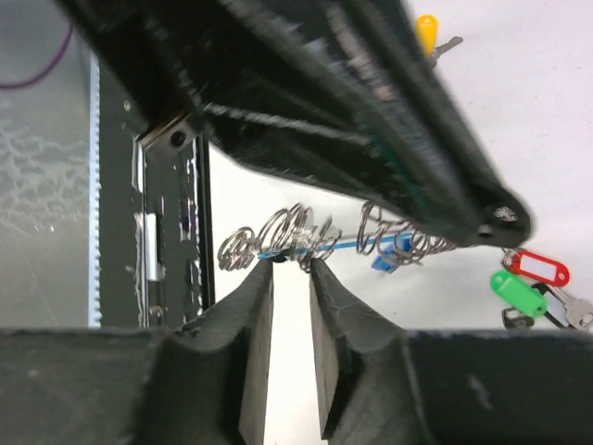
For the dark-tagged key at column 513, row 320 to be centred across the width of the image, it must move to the left.
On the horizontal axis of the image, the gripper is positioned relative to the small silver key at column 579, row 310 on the left.
